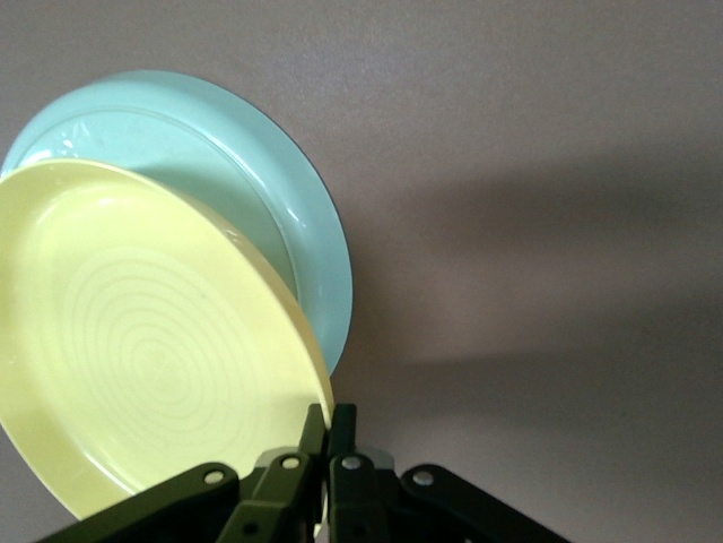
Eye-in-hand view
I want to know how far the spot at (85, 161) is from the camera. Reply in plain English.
The camera is 147 mm from the spot at (85, 161).
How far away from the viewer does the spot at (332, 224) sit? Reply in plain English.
Close to 181 mm.
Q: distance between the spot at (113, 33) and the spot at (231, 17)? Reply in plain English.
Approximately 55 mm.
